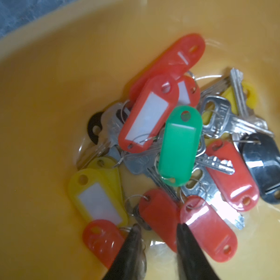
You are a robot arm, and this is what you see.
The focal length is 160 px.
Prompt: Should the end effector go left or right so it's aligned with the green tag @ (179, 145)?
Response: right

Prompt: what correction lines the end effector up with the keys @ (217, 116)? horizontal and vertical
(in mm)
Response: right 38, up 56

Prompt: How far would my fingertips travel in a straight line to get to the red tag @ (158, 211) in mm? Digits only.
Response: 10

